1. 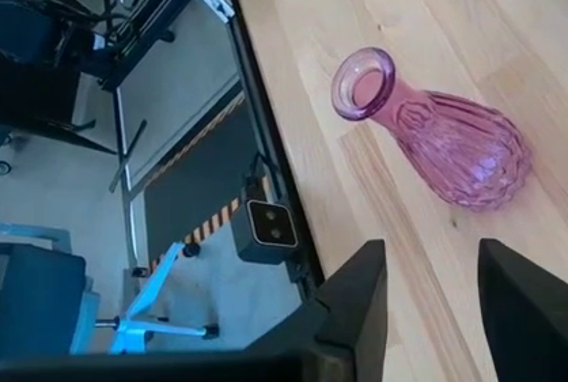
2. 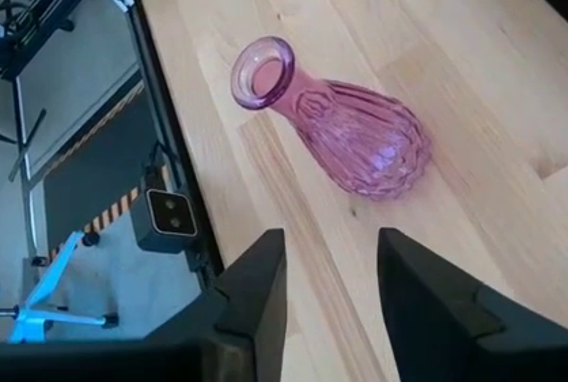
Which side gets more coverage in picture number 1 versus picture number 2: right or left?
Left

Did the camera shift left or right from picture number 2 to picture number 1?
Left

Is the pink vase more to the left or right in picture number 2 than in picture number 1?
Left

